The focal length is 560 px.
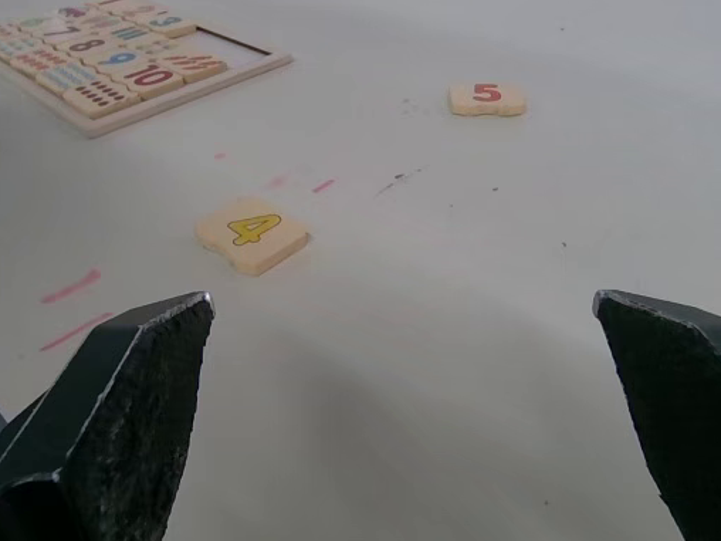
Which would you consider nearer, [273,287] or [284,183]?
[273,287]

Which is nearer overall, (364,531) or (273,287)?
(364,531)

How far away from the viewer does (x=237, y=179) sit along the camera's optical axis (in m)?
0.23

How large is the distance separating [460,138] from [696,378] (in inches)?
7.56

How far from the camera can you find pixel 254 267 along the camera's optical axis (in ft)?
0.60

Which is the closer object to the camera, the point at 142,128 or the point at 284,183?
the point at 284,183

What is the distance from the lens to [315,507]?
120mm

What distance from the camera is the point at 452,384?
0.14 m

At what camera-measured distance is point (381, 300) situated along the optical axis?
0.567 ft

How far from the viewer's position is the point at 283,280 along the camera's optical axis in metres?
0.18

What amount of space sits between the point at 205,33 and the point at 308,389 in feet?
0.98

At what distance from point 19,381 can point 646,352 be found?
15.5 centimetres

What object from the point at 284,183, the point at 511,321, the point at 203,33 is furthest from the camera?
the point at 203,33

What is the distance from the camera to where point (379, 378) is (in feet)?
0.49

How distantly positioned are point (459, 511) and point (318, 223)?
117mm

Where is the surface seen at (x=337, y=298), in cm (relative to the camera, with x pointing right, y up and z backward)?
(-0.7, -0.9, -17.4)

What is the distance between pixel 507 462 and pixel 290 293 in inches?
3.31

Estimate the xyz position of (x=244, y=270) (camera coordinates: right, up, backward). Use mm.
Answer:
(-39, 0, -184)

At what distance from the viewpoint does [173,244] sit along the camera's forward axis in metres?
0.20

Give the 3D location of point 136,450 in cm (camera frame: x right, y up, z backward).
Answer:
(-2.8, -2.2, -6.7)

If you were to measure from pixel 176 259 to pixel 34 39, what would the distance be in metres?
0.27

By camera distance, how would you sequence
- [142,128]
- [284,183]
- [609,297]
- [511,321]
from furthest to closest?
[142,128] → [284,183] → [511,321] → [609,297]

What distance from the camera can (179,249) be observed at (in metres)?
0.19
